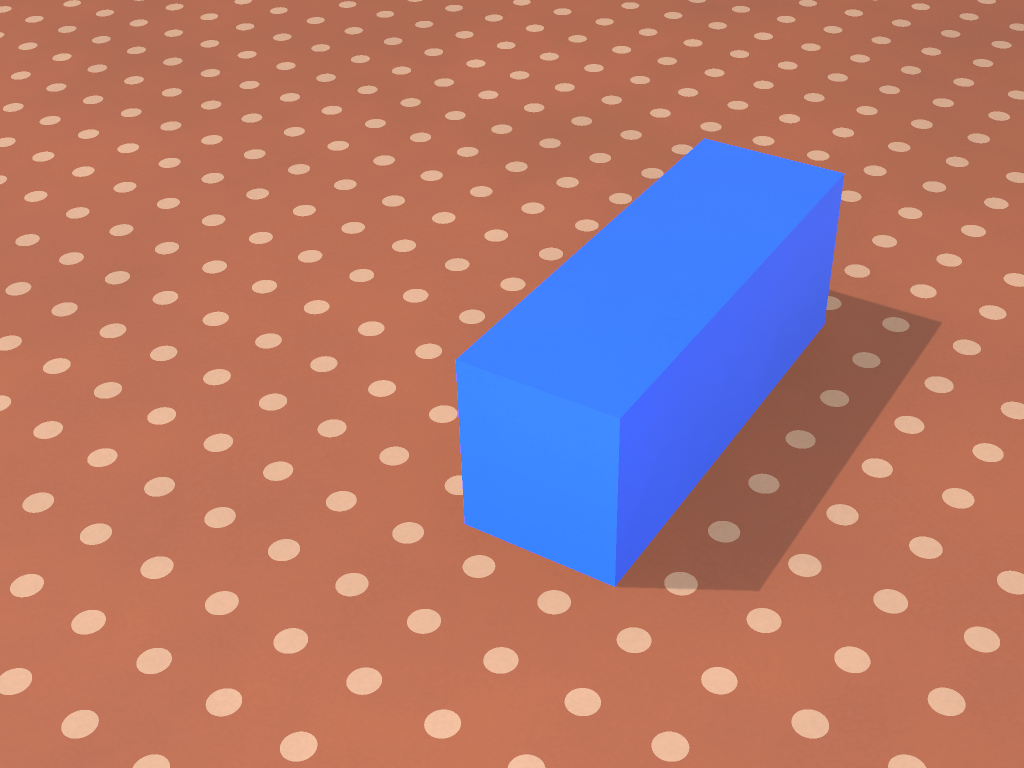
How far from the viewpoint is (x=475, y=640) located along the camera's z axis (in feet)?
0.748

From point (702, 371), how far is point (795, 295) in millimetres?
43

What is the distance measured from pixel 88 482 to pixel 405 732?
0.284 feet

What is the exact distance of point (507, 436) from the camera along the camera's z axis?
0.232m

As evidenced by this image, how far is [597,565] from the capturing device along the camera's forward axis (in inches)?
9.31

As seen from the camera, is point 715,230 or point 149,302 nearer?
point 715,230

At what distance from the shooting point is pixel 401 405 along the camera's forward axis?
0.279m

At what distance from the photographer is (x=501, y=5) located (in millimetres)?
446

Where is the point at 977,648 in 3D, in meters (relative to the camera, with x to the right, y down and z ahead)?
(0.074, 0.042, 0.224)

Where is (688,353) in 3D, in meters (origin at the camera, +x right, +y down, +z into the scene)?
(0.029, -0.005, 0.233)

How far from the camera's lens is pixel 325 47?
0.423 metres

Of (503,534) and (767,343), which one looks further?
(767,343)

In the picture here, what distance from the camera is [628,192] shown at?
347mm

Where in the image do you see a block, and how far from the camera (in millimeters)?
[644,356], 229 millimeters

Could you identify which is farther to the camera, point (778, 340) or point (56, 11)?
point (56, 11)

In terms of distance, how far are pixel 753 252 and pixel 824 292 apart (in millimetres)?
43

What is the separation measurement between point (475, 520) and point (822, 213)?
0.091 meters

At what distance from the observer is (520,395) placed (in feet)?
0.739
